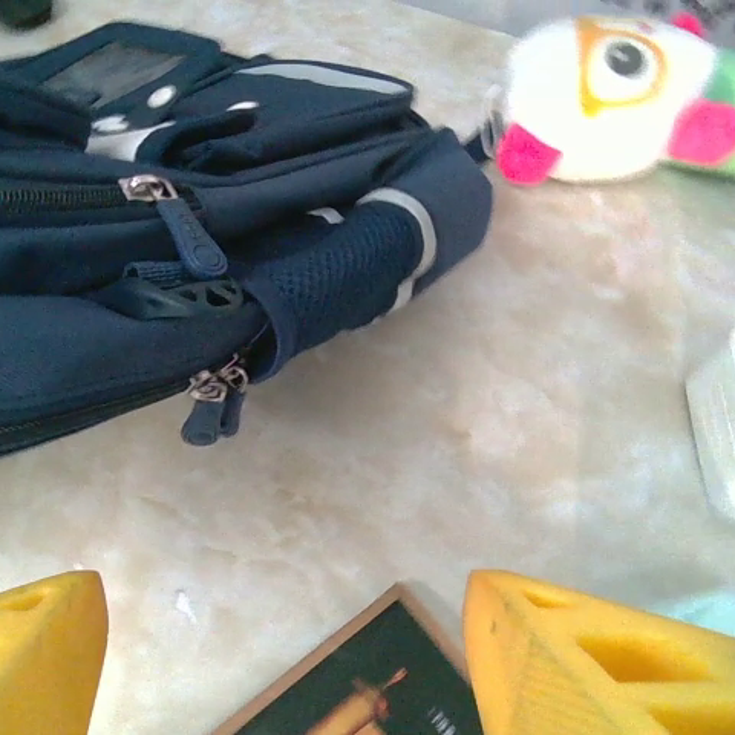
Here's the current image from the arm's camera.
1. Along the approach axis only, how far from the fingertips to the backpack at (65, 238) (cm)? A rough figure will do. Just the number.
10
2. Right or left: which way to slide the gripper toward the backpack?
left
